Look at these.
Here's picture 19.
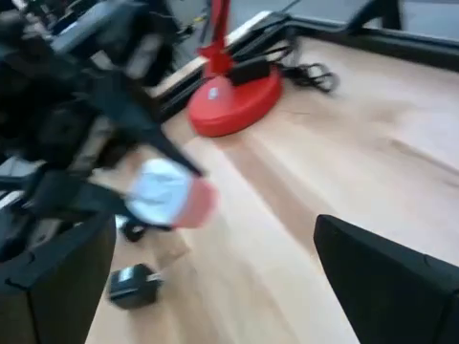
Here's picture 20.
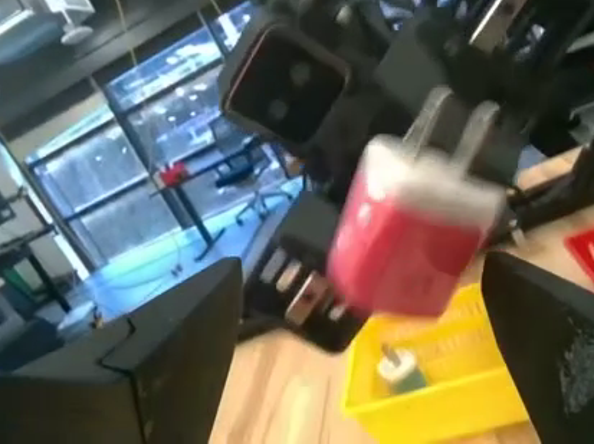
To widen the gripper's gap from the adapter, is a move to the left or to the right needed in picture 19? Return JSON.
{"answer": "right"}
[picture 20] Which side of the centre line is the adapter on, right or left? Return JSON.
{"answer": "right"}
